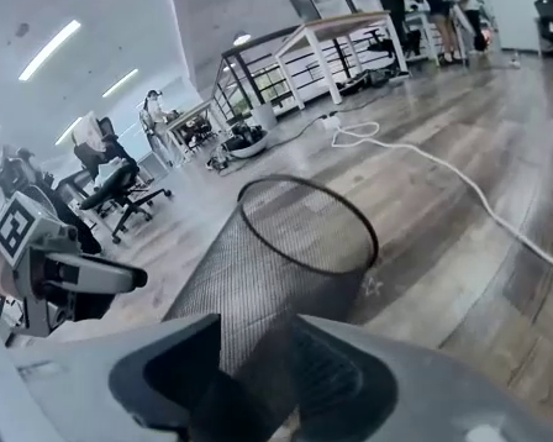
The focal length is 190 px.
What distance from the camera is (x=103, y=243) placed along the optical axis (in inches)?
59.23

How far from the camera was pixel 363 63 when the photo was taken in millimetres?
2279

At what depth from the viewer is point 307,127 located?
50.55 inches

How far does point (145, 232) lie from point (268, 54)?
2.50m

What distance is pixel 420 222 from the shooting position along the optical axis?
0.35 meters

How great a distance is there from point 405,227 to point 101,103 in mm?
6717

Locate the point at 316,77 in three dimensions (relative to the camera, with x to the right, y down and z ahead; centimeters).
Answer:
(62.5, -205.5, 228.4)

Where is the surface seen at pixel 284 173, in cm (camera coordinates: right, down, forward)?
(3.8, -21.5, 83.0)

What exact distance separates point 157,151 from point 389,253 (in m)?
4.07

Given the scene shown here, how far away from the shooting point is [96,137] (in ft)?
3.94

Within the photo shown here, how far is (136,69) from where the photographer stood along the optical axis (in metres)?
3.31

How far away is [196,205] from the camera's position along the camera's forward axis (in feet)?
3.37

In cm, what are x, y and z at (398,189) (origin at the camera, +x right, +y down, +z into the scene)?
(32.6, -8.3, 45.7)

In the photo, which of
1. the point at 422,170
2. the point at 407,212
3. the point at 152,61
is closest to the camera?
the point at 407,212

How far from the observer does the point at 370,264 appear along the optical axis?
13.35 inches

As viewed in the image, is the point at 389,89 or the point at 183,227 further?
the point at 389,89

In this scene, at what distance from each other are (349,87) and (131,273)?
2.34m

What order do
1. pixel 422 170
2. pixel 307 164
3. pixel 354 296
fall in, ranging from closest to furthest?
pixel 354 296 < pixel 422 170 < pixel 307 164

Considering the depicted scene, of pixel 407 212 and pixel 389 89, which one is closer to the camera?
pixel 407 212

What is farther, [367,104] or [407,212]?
[367,104]

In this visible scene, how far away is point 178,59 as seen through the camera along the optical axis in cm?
367.9

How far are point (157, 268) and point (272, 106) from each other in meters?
2.00

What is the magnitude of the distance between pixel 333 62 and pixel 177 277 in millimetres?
3283
